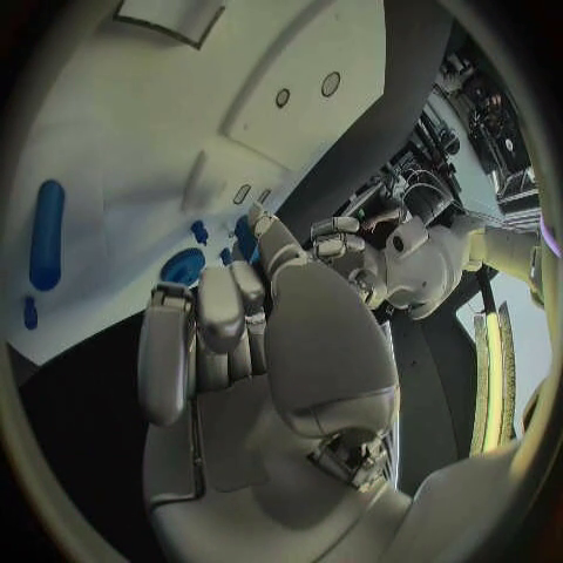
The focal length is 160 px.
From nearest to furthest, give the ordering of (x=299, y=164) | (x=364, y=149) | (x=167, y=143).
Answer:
(x=167, y=143) → (x=299, y=164) → (x=364, y=149)

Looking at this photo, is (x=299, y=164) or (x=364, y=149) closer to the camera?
(x=299, y=164)

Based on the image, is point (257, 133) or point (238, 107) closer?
point (238, 107)

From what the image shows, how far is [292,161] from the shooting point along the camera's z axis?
159 millimetres

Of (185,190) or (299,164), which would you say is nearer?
(185,190)

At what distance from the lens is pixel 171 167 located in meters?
0.08

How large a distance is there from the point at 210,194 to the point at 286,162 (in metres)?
0.09

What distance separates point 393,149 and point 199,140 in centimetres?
55.0

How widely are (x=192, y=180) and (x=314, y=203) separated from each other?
0.30m

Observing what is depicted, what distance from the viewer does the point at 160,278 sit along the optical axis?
0.17 metres

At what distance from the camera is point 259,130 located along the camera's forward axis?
0.323 ft

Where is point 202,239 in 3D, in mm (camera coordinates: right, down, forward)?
(-77, -35, 149)

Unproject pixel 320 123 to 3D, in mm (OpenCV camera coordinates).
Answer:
(45, -132, 129)

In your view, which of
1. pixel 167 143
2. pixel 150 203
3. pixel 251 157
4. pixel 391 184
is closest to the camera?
pixel 167 143

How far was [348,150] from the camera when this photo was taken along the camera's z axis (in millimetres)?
222

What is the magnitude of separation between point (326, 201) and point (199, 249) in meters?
0.34

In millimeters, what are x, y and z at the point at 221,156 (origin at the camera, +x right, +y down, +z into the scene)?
(-42, -75, 99)

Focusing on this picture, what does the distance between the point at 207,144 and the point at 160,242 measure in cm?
8.8

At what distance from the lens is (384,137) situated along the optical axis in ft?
0.80

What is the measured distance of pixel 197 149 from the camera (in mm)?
85

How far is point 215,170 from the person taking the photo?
0.10 meters

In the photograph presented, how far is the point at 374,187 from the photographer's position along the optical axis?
1210mm

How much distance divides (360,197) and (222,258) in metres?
1.55
